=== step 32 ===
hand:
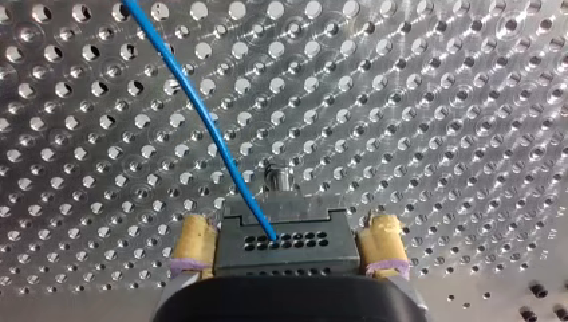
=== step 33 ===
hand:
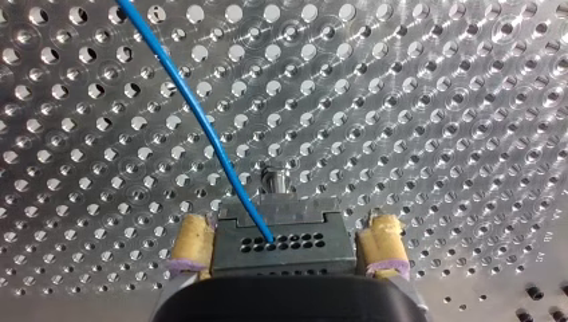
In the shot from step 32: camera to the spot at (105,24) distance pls About 8.3 inches.
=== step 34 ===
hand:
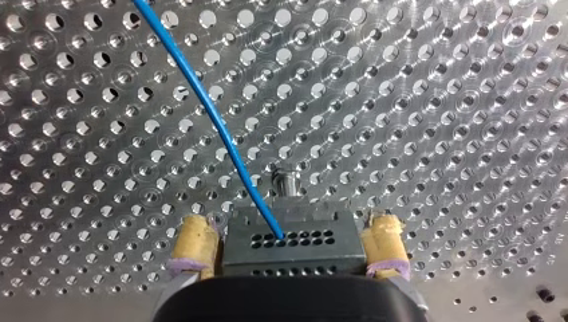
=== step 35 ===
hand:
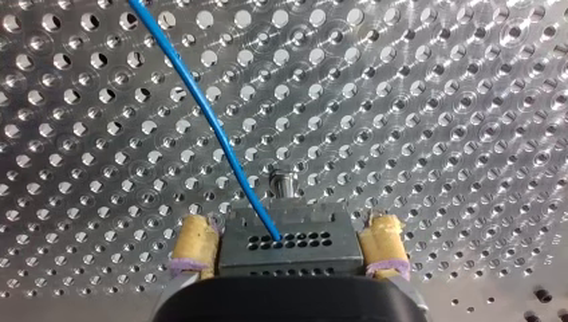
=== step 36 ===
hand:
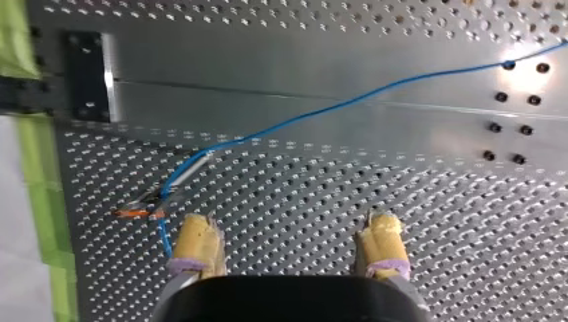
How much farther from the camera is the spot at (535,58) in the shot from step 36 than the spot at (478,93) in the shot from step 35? 5.6 inches.
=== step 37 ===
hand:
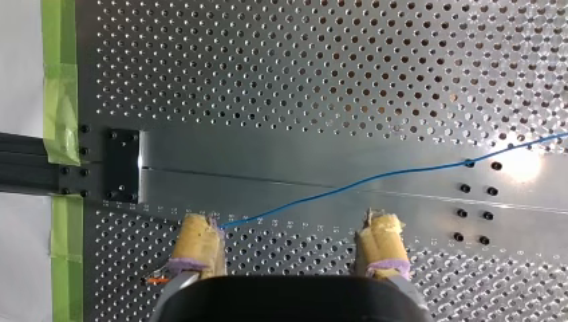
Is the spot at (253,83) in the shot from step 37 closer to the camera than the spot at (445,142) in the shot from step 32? Nope.
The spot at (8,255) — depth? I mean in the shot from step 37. About 23.7 inches.
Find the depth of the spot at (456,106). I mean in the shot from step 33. About 9.6 inches.
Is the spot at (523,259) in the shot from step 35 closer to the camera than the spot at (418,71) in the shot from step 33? Nope.
